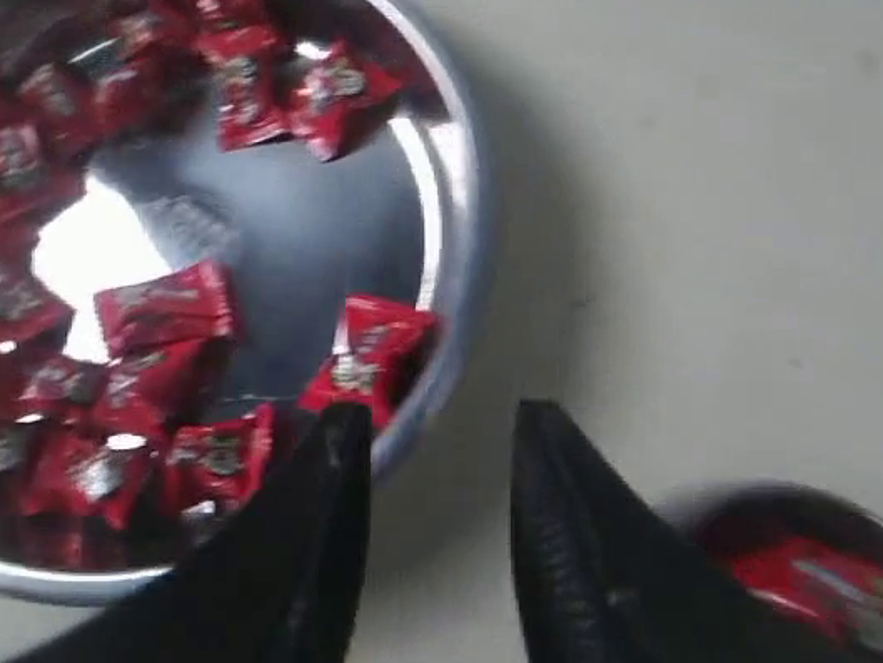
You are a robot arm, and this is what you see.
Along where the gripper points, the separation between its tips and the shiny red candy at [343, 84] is 19.7cm.
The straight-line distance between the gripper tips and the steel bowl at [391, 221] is 17.8cm.
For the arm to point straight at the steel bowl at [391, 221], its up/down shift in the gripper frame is 2.3cm down.
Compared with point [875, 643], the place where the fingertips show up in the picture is higher.
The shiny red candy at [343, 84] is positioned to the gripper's left.
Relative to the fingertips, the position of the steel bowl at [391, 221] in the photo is higher.
